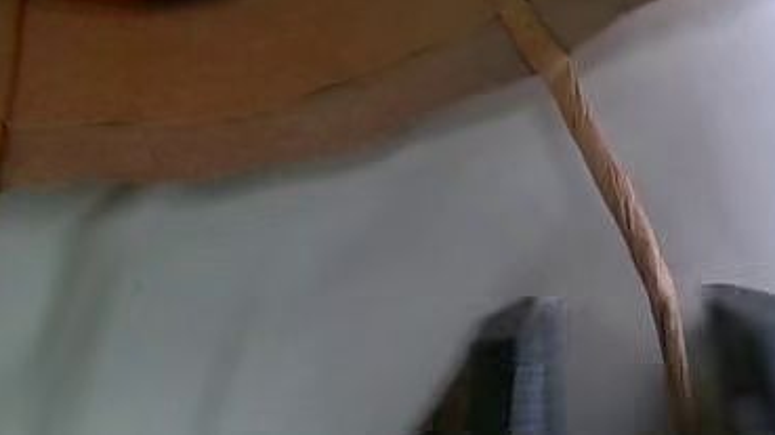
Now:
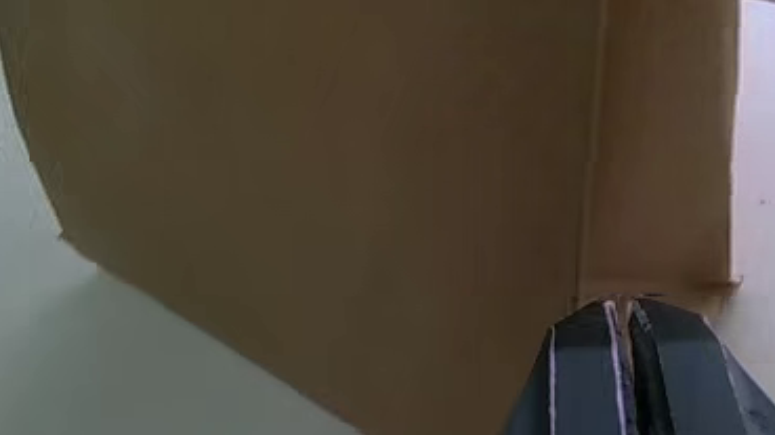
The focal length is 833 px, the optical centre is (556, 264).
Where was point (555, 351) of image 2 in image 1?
on the gripper
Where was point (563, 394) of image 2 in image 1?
on the gripper
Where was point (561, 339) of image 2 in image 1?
on the gripper
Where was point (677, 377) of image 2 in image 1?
on the gripper
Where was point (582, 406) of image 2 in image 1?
on the gripper
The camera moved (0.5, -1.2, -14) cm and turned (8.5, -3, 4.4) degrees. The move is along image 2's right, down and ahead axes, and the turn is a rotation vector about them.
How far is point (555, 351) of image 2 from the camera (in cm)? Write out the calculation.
Same point in image 1: it moves with the camera, so can't triangulate
Estimated depth ≈ 8.0 cm
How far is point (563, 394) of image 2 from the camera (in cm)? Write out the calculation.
Same point in image 1: it moves with the camera, so can't triangulate
Estimated depth ≈ 7.4 cm
